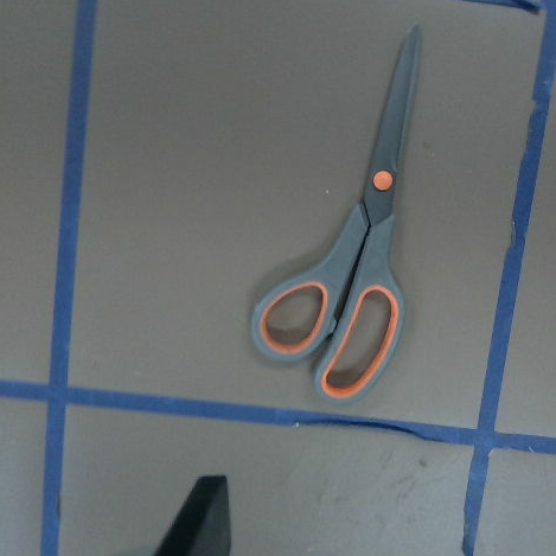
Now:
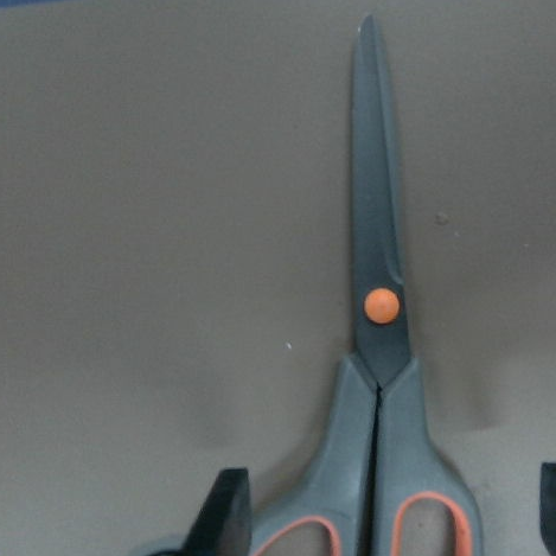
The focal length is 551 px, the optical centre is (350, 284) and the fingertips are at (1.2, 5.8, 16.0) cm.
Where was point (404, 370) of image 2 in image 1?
[386, 219]
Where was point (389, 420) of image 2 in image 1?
[371, 242]
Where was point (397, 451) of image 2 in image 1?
[371, 259]
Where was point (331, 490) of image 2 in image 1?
[330, 271]
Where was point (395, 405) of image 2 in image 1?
[376, 236]
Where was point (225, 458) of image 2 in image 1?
[276, 240]
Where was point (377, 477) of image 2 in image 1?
[357, 271]
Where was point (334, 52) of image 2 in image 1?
[393, 39]
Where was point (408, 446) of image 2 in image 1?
[377, 259]
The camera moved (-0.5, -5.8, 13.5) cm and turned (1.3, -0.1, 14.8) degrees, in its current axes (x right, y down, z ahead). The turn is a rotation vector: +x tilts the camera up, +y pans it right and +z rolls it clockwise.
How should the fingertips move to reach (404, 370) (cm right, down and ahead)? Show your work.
Match in image 1: (386, 219)
Lens distortion: small
With the camera's turn undone = (386, 219) rotated by (-1.3, 0.1, -14.8) degrees = (371, 224)
Parallax in y = 224 − 370 = -146 px
Pixels from centre = 224 − 284 = -60 px
Depth = (focal length × move down − pixels from centre × move ahead) / parallax = (551 × (-5.8) − (-60) × 13.5) / (-146) = (-3195.8 − (-810)) / (-146) = -2385.8 / (-146) = 16.3 cm
Right of the camera = (x − centre x) × depth / focal length = (404 − 350) × 16.3 / 551 = 1.6 cm
Down from the camera = (y − centre y) × depth / focal length = (370 − 284) × 16.3 / 551 = 2.5 cm
From the fingertips = (right, down, depth) − fingertips = (1.6, 2.5, 16.3) − (1.2, 5.8, 16.0) = (0.4, -3.3, 0.3) cm
Would the fingertips close on that exact spot? no
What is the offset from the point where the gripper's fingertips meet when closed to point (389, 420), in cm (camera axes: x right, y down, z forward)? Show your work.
Match in image 1: (371, 242)
Lens distortion: small
With the camera's turn undone = (371, 242) rotated by (-1.3, 0.1, -14.8) degrees = (362, 250)
Parallax in y = 250 − 420 = -170 px
Pixels from centre = 250 − 284 = -34 px
Depth = (focal length × move down − pixels from centre × move ahead) / parallax = (551 × (-5.8) − (-34) × 13.5) / (-170) = (-3195.8 − (-459)) / (-170) = -2736.8 / (-170) = 16.1 cm
Right of the camera = (x − centre x) × depth / focal length = (389 − 350) × 16.1 / 551 = 1.1 cm
Down from the camera = (y − centre y) × depth / focal length = (420 − 284) × 16.1 / 551 = 4.0 cm
From the fingertips = (right, down, depth) − fingertips = (1.1, 4.0, 16.1) − (1.2, 5.8, 16.0) = (-0.1, -1.8, 0.1) cm
Would the fingertips close on that exact spot? maybe
